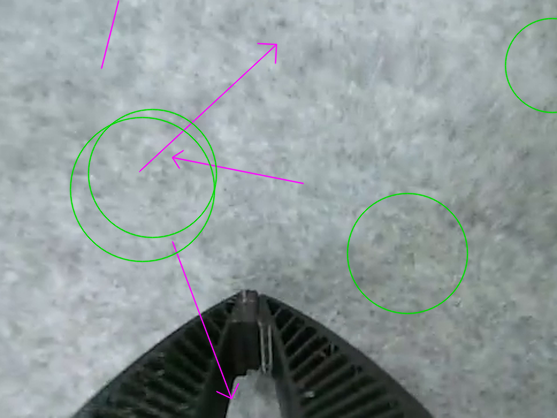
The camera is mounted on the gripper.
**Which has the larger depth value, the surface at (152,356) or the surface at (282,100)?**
The surface at (282,100)

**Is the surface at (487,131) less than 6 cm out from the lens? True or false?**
False

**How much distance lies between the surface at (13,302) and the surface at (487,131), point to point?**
Approximately 11.9 cm

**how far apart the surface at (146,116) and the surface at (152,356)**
Approximately 5.7 cm

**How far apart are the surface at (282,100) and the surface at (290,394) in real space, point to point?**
Approximately 6.7 cm

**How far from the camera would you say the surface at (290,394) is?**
Approximately 9.1 cm

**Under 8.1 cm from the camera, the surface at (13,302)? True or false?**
False

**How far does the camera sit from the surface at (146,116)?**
Approximately 12.5 cm

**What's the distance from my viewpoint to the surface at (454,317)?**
Approximately 12.5 cm

